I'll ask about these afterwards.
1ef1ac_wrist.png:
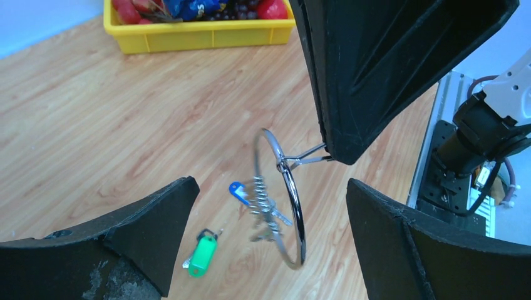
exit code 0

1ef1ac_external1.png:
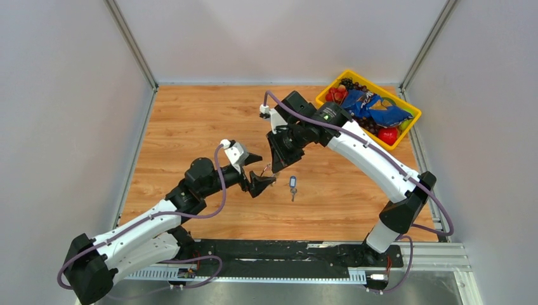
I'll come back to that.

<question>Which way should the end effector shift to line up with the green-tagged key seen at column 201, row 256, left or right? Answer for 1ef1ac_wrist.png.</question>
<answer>left</answer>
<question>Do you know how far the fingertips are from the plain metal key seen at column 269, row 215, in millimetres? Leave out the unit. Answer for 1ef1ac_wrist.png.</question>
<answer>221</answer>
